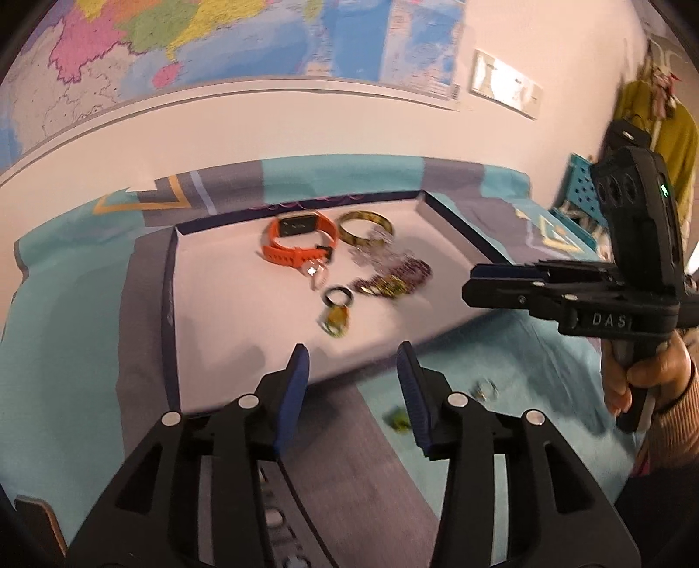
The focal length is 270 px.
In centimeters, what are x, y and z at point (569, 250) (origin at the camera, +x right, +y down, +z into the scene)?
(37.8, -5.5, 35.3)

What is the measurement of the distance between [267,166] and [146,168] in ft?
0.54

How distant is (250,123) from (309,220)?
0.16 metres

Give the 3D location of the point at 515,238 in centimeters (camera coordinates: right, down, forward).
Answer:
(24.1, -6.4, 34.1)

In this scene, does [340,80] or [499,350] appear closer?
[499,350]

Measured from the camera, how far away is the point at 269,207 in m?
0.26

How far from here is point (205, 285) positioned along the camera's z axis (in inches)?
8.04

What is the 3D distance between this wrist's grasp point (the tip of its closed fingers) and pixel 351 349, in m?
0.06

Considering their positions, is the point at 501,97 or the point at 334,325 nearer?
the point at 334,325

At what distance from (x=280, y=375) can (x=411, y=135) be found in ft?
1.34

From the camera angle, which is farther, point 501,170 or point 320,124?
point 501,170

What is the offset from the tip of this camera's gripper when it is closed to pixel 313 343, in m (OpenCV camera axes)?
(-0.027, 0.008, 0.052)

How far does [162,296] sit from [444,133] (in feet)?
1.53

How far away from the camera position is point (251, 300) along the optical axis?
20.2 centimetres

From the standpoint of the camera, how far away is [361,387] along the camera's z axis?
165 millimetres

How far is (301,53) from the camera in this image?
0.23m

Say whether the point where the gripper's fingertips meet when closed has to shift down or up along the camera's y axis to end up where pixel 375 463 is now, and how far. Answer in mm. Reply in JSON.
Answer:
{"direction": "down", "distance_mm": 70}

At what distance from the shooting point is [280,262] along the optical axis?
0.756ft

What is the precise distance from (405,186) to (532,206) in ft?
1.03

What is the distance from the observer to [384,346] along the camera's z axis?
189 millimetres

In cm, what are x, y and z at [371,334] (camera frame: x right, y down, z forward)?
(1.4, 3.9, 19.5)

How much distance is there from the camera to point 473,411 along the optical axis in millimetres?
70

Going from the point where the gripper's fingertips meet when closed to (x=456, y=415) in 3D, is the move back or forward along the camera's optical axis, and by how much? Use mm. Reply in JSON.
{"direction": "back", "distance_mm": 61}

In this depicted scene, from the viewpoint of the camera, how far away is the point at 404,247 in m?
0.28

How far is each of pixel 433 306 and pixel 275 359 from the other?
0.446 ft

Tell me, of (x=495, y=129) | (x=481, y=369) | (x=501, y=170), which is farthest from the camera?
(x=501, y=170)

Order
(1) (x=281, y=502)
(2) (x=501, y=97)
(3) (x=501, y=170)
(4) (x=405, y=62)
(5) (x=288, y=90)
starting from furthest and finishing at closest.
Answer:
(3) (x=501, y=170) > (2) (x=501, y=97) > (4) (x=405, y=62) > (5) (x=288, y=90) > (1) (x=281, y=502)
